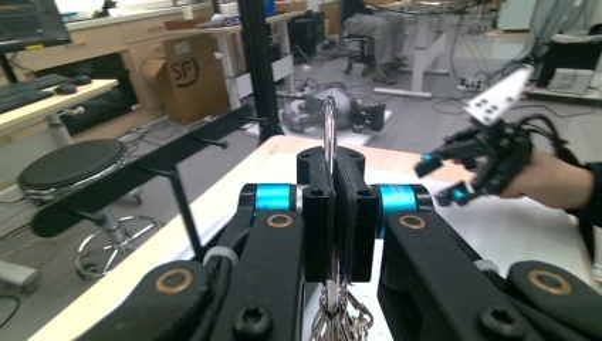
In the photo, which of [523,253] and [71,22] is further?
[71,22]

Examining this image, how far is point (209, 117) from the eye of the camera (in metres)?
2.680

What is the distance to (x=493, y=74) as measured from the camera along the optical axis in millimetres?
2651

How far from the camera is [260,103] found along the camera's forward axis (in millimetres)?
1429

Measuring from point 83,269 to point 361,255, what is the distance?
1.394 meters

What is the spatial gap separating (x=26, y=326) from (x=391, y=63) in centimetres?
324.7

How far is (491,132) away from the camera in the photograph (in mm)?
363

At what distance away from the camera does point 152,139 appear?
2366mm

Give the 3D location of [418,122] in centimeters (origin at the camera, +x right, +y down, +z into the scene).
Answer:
(84.3, -34.2, 222.0)

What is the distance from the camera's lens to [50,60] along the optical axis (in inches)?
78.02

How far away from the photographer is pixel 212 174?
1865 millimetres

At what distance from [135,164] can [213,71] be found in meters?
2.517

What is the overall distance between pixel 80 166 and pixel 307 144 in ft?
2.451

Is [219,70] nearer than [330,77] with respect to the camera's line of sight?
Yes

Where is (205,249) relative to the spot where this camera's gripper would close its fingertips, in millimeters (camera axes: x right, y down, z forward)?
(-133, 99, 283)

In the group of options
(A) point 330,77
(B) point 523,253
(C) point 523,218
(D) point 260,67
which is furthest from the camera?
(A) point 330,77

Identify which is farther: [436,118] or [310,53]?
[310,53]

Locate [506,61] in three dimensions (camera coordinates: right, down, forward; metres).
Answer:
(2.123, -1.124, 3.166)

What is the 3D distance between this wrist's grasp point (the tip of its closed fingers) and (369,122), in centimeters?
199.8

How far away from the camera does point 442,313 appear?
0.163 ft

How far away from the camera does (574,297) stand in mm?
52

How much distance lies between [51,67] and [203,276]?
103.34 inches

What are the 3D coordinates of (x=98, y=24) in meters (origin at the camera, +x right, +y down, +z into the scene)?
(-1.440, -1.034, 2.172)

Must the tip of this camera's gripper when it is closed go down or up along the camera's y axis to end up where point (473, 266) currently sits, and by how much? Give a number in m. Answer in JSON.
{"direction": "down", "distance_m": 0.016}

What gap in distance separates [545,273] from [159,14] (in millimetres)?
3020

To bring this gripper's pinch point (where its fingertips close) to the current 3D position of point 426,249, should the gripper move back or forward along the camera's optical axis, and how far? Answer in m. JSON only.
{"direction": "back", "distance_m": 0.048}

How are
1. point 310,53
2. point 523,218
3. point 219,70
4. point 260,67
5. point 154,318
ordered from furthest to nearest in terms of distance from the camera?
point 310,53 → point 219,70 → point 260,67 → point 523,218 → point 154,318
